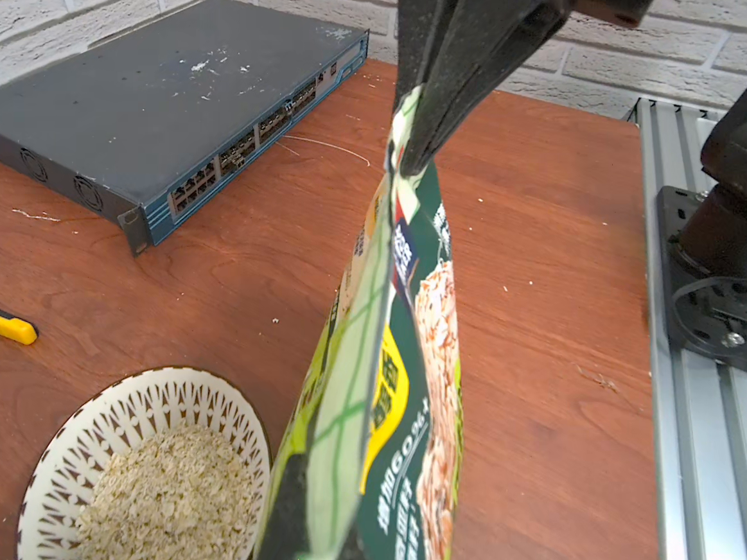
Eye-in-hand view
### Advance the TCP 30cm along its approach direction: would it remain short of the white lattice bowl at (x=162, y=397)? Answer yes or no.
no

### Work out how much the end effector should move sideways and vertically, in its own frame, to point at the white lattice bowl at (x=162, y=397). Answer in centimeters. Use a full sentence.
The sideways and vertical offset from the gripper's axis to the white lattice bowl at (x=162, y=397) is 8.9cm left and 11.4cm down.

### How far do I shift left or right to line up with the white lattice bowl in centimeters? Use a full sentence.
The left-right offset of the white lattice bowl with respect to the end effector is 8.9cm left.

